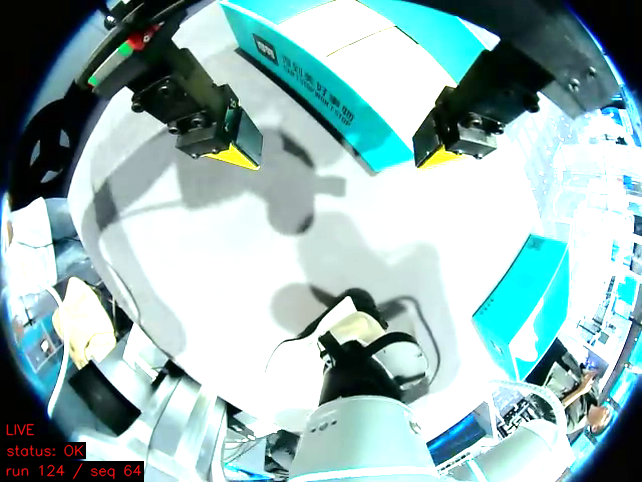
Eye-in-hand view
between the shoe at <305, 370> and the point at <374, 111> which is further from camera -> The shoe at <305, 370>
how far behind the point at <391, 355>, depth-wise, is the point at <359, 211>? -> About 0.150 m
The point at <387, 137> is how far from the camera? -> About 0.205 m
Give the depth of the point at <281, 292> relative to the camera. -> About 0.349 m
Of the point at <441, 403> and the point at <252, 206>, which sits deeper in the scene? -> The point at <441, 403>
